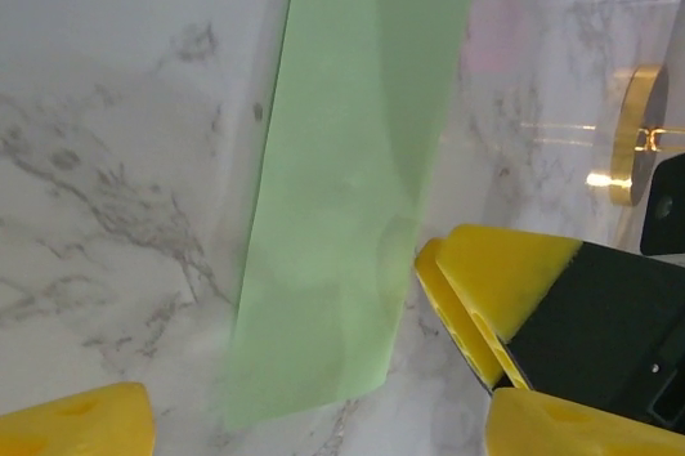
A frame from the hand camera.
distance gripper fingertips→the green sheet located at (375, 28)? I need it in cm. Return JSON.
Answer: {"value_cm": 14.0}
